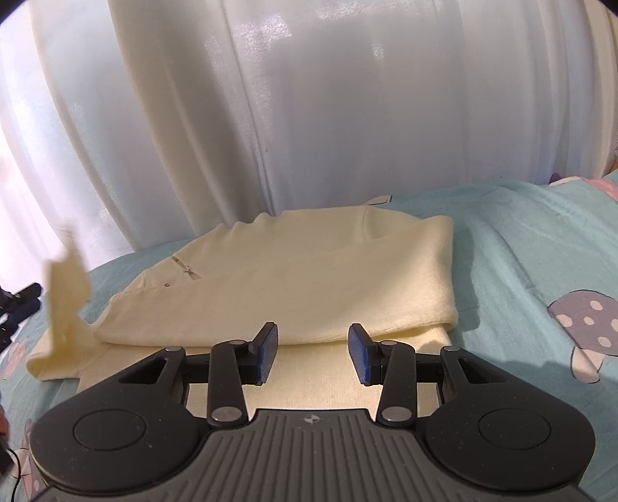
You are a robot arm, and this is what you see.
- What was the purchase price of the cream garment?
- The photo cannot show that.
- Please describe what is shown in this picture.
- A cream garment lies partly folded on a blue-green sheet in front of pale curtains, with a black gripper in the foreground.
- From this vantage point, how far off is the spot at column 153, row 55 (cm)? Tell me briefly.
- Estimated at 29 cm.
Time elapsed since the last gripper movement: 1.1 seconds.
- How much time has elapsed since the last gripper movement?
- The elapsed time is 1.1 seconds.
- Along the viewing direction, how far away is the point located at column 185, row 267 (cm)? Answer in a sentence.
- The camera is 37 cm from the point located at column 185, row 267.
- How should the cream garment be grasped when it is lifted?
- Gently, by a fold or edge.
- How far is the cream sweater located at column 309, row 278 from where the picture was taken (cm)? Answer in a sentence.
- It's about 28 cm away.
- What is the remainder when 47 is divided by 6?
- The remainder is 5.
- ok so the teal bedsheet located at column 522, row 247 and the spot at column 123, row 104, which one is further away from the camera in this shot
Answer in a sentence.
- The spot at column 123, row 104 is farther.
